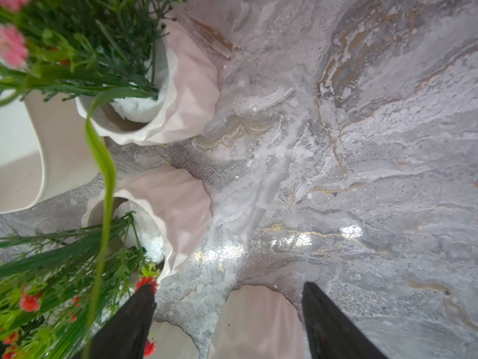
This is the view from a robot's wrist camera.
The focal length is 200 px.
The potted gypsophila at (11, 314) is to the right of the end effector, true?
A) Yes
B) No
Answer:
B)
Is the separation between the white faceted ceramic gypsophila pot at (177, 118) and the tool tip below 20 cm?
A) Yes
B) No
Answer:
A)
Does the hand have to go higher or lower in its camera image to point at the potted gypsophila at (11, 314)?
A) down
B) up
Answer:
A)
